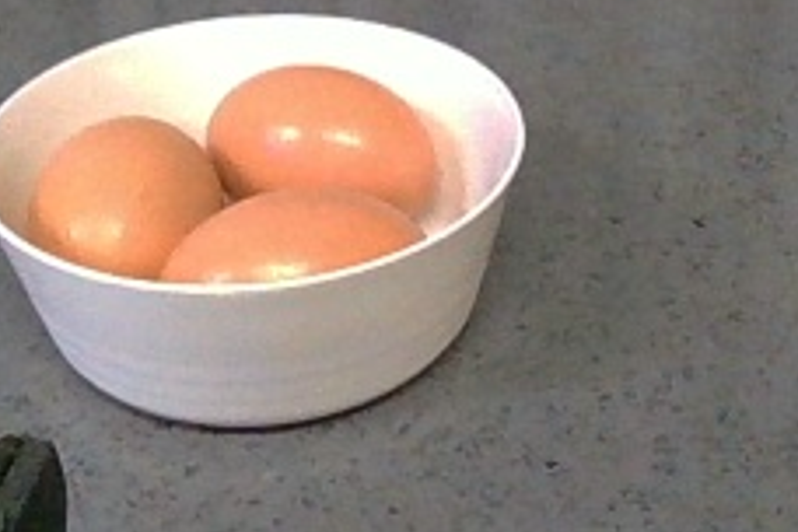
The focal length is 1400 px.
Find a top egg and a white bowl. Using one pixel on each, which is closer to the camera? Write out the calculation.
Top egg: at (299, 127), depth ≈ 32.7 cm
White bowl: at (267, 355), depth ≈ 26.9 cm
Depths: 26.9 < 32.7
Answer: white bowl
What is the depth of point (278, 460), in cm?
28.4
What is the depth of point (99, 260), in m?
0.29
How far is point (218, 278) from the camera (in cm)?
27.1
